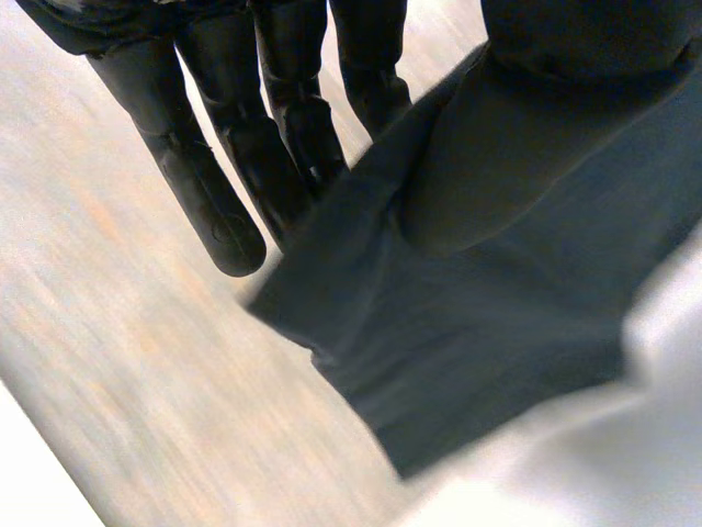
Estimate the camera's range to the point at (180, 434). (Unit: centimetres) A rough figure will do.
Approximately 58 cm.
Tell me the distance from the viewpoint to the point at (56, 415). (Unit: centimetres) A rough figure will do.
The depth is 57 cm.
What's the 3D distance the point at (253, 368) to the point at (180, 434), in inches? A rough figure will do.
I get 5 in.
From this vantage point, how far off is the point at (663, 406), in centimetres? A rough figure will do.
About 45 cm from the camera.
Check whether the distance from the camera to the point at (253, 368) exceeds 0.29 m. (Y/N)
Y
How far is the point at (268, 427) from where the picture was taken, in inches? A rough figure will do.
That's 23 in.
